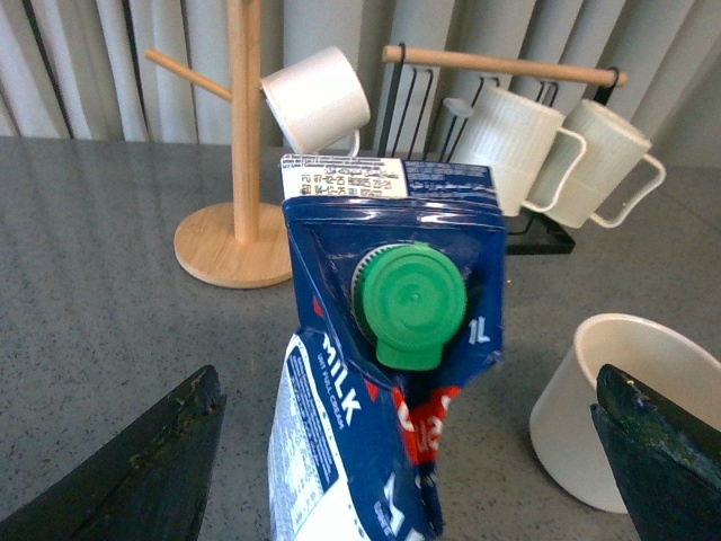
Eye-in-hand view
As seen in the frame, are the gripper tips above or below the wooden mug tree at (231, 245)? Below.
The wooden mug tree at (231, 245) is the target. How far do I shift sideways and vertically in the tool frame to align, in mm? Left: 125 millimetres / down: 108 millimetres.
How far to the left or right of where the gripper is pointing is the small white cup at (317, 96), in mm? Left: 41 millimetres.
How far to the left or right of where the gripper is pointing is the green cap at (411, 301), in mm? Right: 5 millimetres.
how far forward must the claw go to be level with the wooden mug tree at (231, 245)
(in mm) Approximately 287 millimetres.
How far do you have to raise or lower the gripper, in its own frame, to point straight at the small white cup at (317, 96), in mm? Up: 20 millimetres.
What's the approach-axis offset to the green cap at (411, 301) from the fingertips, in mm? Approximately 23 millimetres.
